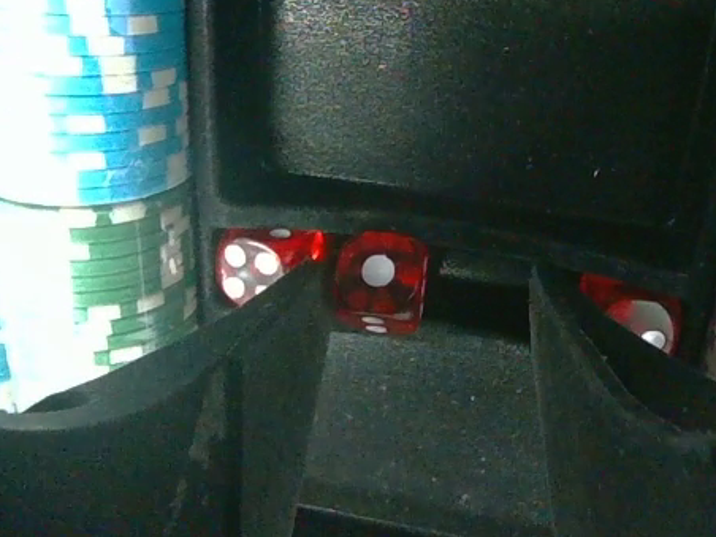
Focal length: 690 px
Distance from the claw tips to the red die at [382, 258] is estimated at 1.3 cm.
